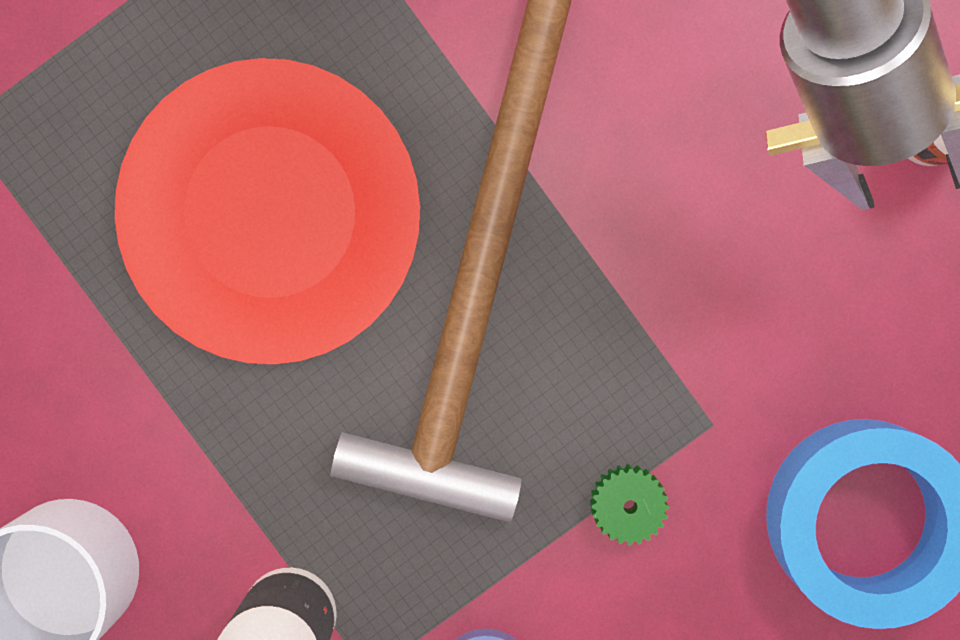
depth from camera for the gear @ x=635, y=516
[A] 98.3 cm
[B] 56.3 cm
=> [A]
is the hammer @ x=471, y=301 further away than 46 cm from cam
[A] Yes
[B] No
=> [A]
At what distance from the camera does the plate @ x=267, y=211 appear?
[A] 99.0 cm
[B] 178.9 cm
=> [A]
Of the two, pixel x=769, y=498 and pixel x=911, y=122, which is closest to the camera?
[A] pixel x=911, y=122
[B] pixel x=769, y=498
=> [A]
Distance of pixel x=555, y=139 from the lens?
[A] 31.4 cm
[B] 176.6 cm
[C] 99.3 cm
[D] 55.8 cm
=> [C]
